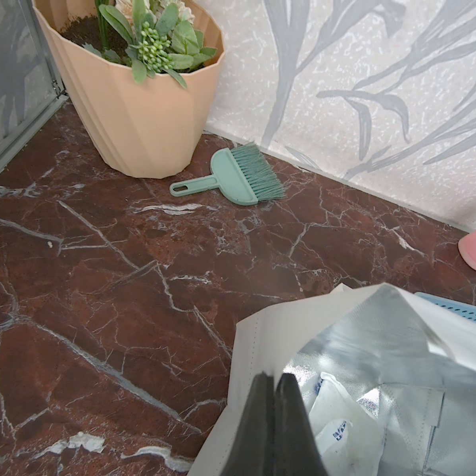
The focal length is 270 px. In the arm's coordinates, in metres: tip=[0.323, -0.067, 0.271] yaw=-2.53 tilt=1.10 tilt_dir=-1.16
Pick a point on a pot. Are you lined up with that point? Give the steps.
Pot: at (142, 123)
Going straight down, the gripper lands at: (192, 414)
Error right in the picture ≈ -0.115 m
Error up in the picture ≈ 0.272 m
Picture right, in the arm's axes = (cos(yaw), sin(yaw)) = (cos(-2.53), sin(-2.53)) = (-0.819, -0.574)
Picture up, in the arm's axes = (-sin(yaw), cos(yaw)) = (0.574, -0.819)
Move = error right × picture right + error up × picture up = -0.115 × (-0.819, -0.574) + 0.272 × (0.574, -0.819) = (0.250, -0.157) m
Target = tip + move = (0.323, -0.067) + (0.250, -0.157) = (0.573, -0.224) m
Length of the move = √(0.250² + (-0.157)²) = 0.295 m
Lined up (within 0.02 m)? 0.295 ≥ 0.02, so no
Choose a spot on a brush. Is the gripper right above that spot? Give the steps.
Brush: at (233, 177)
Going straight down, the gripper lands at: (192, 414)
Error right in the picture ≈ 0.016 m
Error up in the picture ≈ 0.338 m
Picture right, in the arm's axes = (cos(yaw), sin(yaw)) = (cos(-2.53), sin(-2.53)) = (-0.819, -0.574)
Picture up, in the arm's axes = (-sin(yaw), cos(yaw)) = (0.574, -0.819)
Move = error right × picture right + error up × picture up = 0.016 × (-0.819, -0.574) + 0.338 × (0.574, -0.819) = (0.181, -0.286) m
Target = tip + move = (0.323, -0.067) + (0.181, -0.286) = (0.504, -0.353) m
Length of the move = √(0.181² + (-0.286)²) = 0.338 m
Lined up (within 0.02 m)? 0.338 ≥ 0.02, so no
